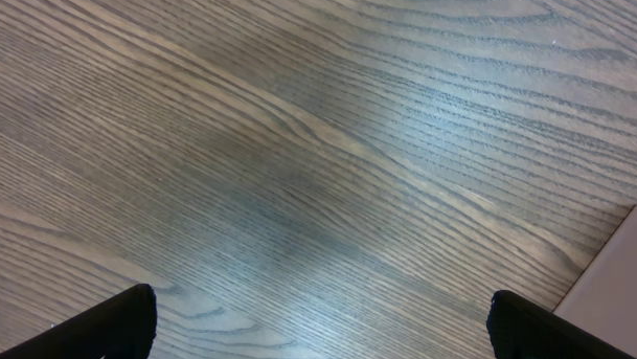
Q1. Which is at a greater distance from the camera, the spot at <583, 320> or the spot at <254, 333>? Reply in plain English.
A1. That would be the spot at <254, 333>.

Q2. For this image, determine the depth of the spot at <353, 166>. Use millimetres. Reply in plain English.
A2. The depth is 234 mm.

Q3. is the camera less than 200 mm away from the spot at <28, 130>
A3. nope

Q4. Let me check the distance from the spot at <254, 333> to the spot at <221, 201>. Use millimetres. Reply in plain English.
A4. Straight line: 108 mm.

